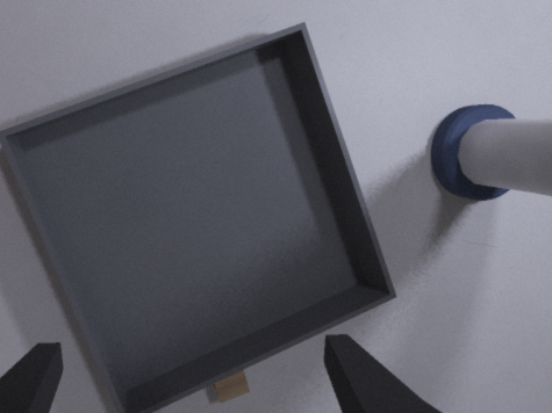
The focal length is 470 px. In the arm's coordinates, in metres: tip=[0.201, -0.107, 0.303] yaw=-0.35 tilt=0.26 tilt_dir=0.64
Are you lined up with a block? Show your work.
Block: at (231, 386)
Going straight down, the gripper lands at: (149, 220)
Offset right in the picture ≈ 0.064 m
Offset up in the picture ≈ -0.141 m
Picture right, in the arm's axes = (cos(yaw), sin(yaw)) = (cos(-0.35), sin(-0.35)) = (0.939, -0.343)
Picture up, in the arm's axes = (-sin(yaw), cos(yaw)) = (0.343, 0.939)
Move = offset right × picture right + offset up × picture up = 0.064 × (0.939, -0.343) + (-0.141) × (0.343, 0.939) = (0.012, -0.154) m
Goal = tip + move = (0.201, -0.107) + (0.012, -0.154) = (0.213, -0.261) m
Distance to move = √(0.012² + (-0.154)²) = 0.154 m
Lined up (within 0.02 m)? 0.154 ≥ 0.02, so no
